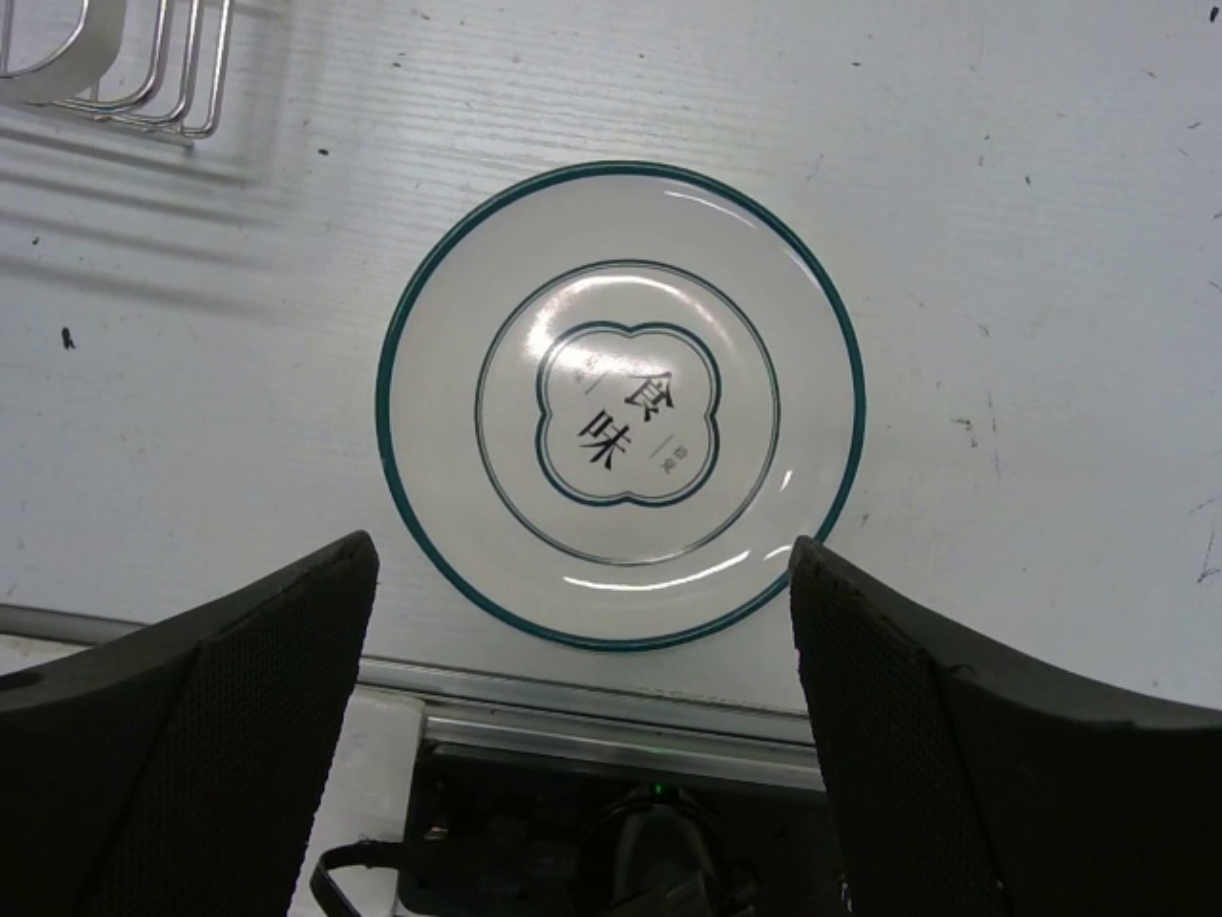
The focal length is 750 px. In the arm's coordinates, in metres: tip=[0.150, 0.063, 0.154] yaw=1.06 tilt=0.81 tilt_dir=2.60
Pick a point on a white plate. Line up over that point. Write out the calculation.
White plate: pixel (621, 383)
Spot straight below the gripper: (584, 483)
Offset right in the picture ≈ 0.014 m
Offset up in the picture ≈ 0.038 m
Picture right, in the arm's axes = (cos(yaw), sin(yaw)) = (cos(1.06), sin(1.06)) = (0.489, 0.872)
Picture up, in the arm's axes = (-sin(yaw), cos(yaw)) = (-0.872, 0.489)
Move = offset right · picture right + offset up · picture up = 0.014 · (0.489, 0.872) + 0.038 · (-0.872, 0.489) = (-0.026, 0.031) m
Target = tip + move = (0.150, 0.063) + (-0.026, 0.031) = (0.124, 0.094) m
Distance to move = √((-0.026)² + 0.031²) = 0.040 m
Lined up before the move (within 0.02 m)? 0.040 ≥ 0.02, so no
